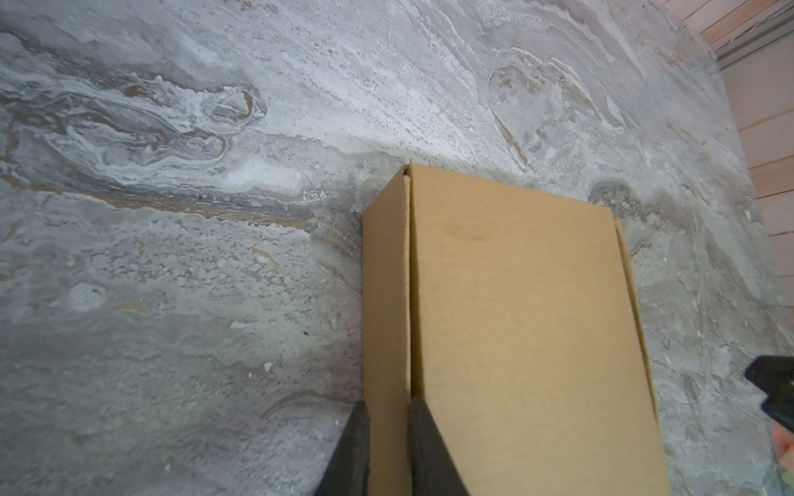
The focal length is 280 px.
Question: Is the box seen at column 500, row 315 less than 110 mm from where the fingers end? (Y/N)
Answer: Y

